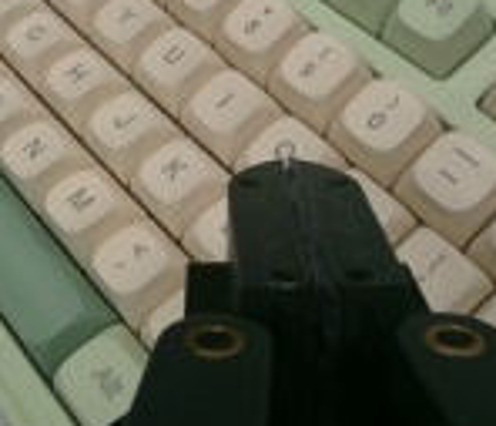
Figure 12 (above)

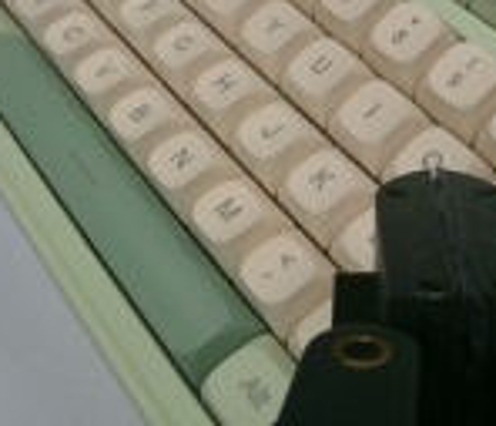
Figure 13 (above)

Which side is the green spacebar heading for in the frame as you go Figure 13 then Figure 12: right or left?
Left

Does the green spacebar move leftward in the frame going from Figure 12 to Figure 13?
No

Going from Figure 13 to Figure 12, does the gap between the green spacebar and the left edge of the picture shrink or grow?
Shrink

